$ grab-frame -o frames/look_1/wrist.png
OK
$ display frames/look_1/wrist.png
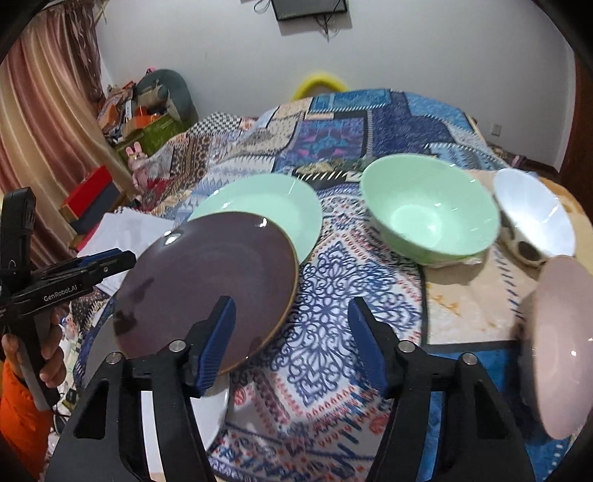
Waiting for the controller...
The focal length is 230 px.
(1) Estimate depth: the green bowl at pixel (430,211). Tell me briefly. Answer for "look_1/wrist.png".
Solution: Looks like 21.9 cm.
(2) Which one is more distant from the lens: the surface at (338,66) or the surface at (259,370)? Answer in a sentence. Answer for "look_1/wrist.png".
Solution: The surface at (338,66), it's more distant.
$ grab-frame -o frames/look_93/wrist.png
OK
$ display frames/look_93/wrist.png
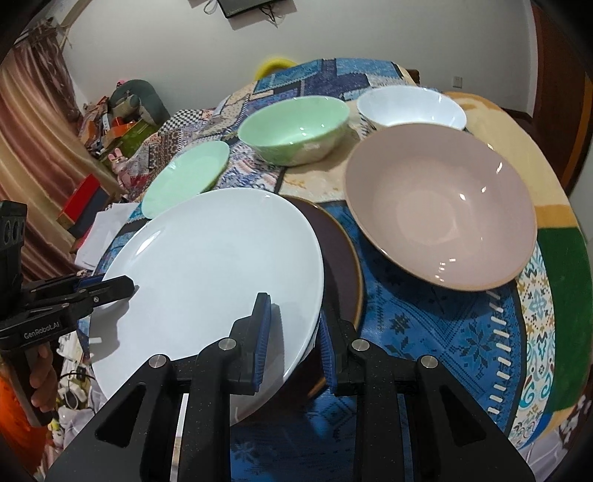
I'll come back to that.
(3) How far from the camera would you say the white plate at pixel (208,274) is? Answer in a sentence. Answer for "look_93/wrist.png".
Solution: Its depth is about 15.8 cm.
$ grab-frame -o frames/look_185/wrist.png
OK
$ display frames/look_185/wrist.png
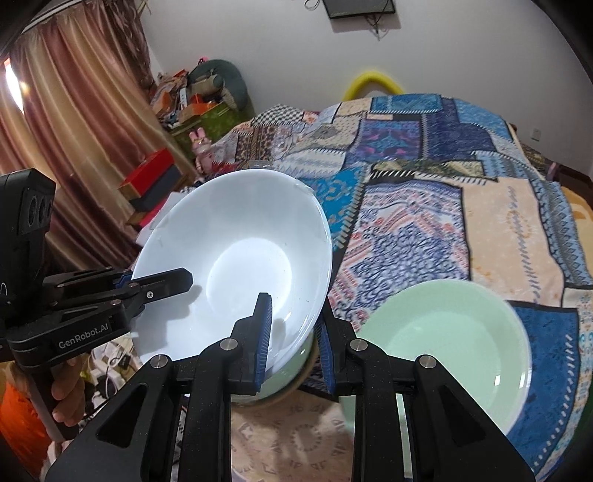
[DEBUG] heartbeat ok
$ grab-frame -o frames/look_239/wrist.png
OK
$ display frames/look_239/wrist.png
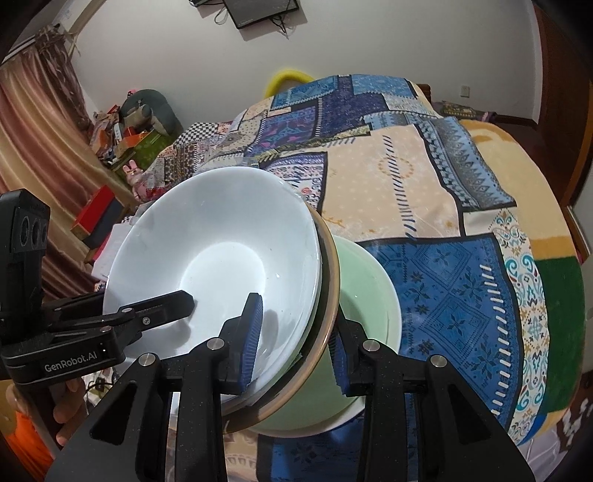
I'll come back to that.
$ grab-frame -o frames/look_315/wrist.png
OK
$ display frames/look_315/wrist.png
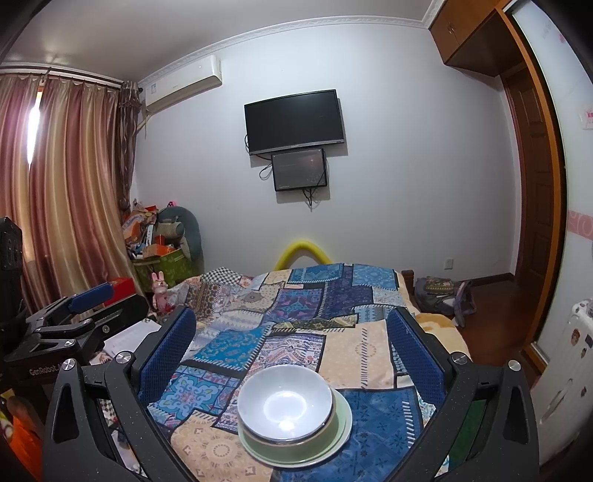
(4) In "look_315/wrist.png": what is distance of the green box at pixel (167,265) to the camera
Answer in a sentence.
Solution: It's roughly 162.1 cm from the lens.
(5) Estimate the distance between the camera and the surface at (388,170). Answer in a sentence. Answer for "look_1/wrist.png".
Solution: It's 22.2 cm away.
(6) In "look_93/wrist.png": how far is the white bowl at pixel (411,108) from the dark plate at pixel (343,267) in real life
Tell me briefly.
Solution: Close to 27.8 cm.
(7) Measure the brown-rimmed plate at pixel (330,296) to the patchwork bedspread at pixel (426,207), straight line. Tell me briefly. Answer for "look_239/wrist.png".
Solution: Around 20.5 cm, point to point.
